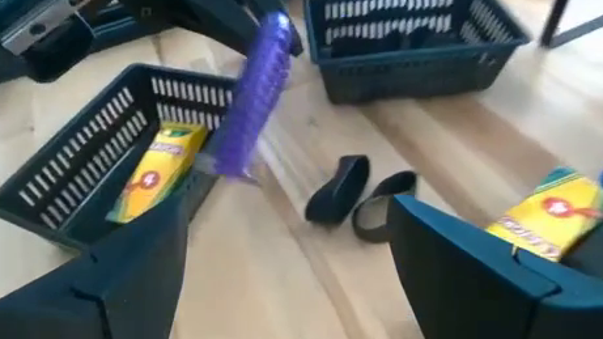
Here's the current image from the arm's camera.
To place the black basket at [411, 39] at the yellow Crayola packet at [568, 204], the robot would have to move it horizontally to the right in the image.
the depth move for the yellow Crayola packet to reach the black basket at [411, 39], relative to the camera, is farther
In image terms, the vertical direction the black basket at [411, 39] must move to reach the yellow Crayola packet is down.
